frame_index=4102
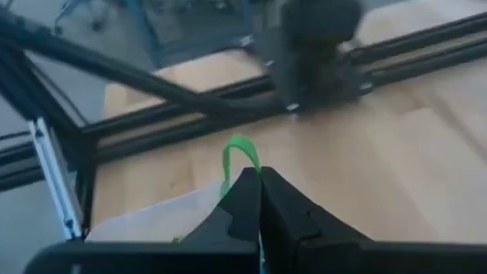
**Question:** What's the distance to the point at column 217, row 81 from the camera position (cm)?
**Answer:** That's 50.9 cm.

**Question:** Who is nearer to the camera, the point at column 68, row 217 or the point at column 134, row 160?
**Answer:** I'd say the point at column 68, row 217.

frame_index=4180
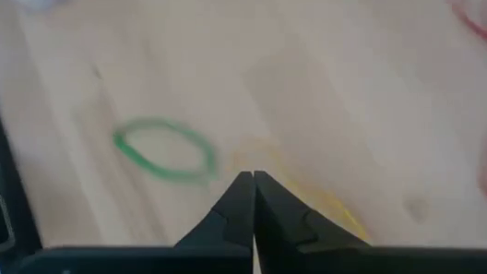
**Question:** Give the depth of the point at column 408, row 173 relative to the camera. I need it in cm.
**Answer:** Approximately 18.1 cm.

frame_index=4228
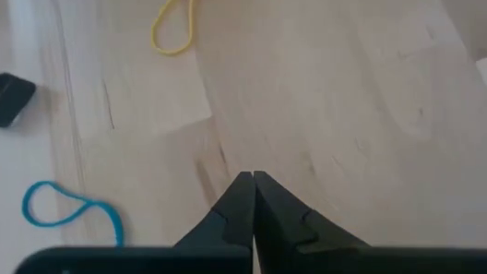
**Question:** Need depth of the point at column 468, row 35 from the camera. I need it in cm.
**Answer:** It's roughly 16.4 cm from the lens.

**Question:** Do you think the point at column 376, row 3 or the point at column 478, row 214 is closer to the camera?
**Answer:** The point at column 478, row 214 sits closer.

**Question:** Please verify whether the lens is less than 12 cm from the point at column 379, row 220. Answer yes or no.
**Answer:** No.

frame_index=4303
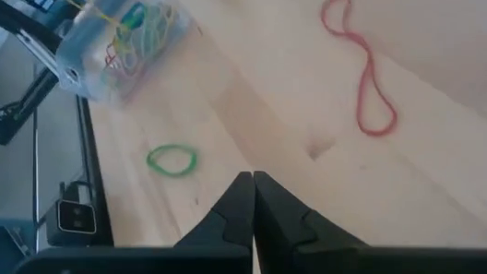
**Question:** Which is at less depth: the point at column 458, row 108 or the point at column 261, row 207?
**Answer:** The closer one is the point at column 261, row 207.

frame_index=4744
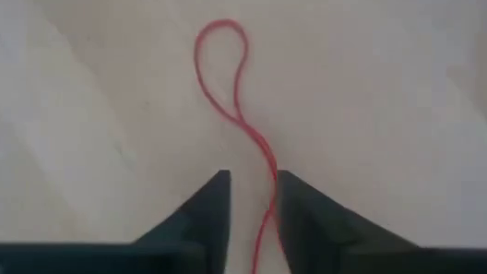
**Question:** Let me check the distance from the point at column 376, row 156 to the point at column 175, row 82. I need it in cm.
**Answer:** My estimate is 10.6 cm.

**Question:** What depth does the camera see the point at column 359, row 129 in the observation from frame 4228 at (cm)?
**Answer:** It's 16.4 cm away.

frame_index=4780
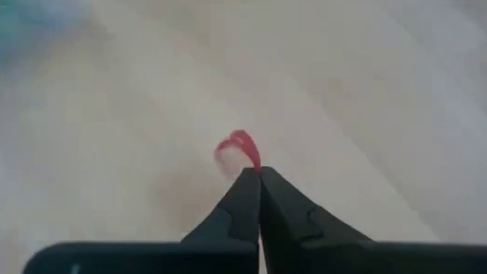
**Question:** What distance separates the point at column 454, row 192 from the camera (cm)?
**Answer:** Somewhere near 22.3 cm.

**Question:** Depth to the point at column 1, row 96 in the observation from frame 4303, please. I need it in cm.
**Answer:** Roughly 326.3 cm from the viewpoint.

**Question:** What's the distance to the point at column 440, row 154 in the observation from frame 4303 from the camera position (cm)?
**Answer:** Estimated at 19.4 cm.

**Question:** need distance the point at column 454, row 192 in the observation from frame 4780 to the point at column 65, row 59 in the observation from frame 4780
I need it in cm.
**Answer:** Best guess: 29.9 cm.

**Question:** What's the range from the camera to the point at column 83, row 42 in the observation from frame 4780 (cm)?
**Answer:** I'd estimate 21.7 cm.

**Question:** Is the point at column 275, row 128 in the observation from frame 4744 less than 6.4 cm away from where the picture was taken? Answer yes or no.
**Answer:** No.

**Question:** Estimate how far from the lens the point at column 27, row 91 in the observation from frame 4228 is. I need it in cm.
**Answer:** Maybe 20.4 cm.

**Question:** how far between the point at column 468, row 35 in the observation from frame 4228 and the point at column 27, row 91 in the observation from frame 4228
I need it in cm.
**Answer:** Around 27.7 cm, point to point.

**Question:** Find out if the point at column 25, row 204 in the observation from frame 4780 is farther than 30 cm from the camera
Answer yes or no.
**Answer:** No.

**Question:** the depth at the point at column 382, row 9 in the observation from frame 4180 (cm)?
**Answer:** The depth is 19.8 cm.

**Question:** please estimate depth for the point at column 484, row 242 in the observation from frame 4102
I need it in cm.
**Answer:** Around 30.3 cm.

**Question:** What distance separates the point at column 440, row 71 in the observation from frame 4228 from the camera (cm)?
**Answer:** Approximately 16.2 cm.

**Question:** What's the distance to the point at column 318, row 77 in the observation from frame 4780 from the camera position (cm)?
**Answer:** It's roughly 22.9 cm from the lens.

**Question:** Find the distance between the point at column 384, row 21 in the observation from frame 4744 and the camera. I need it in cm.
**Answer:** 15.9 cm, roughly.

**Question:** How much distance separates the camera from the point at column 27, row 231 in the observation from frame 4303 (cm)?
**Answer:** Somewhere near 122.9 cm.

